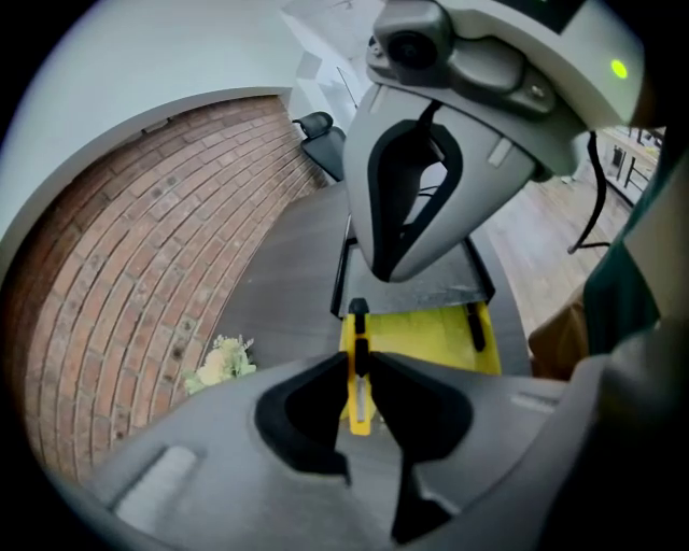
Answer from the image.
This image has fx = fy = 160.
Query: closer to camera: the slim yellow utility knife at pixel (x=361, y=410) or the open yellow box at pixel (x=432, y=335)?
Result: The slim yellow utility knife is nearer.
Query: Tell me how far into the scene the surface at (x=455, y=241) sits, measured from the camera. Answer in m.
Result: Depth: 0.074m.
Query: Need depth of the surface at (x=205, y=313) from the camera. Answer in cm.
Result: About 46.7cm.
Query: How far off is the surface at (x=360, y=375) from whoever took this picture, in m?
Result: It's roughly 0.114m from the lens.
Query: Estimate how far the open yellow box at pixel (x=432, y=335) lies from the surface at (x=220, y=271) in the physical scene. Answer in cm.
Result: About 71.4cm.
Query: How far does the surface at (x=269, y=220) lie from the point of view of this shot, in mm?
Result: I'd estimate 785mm.
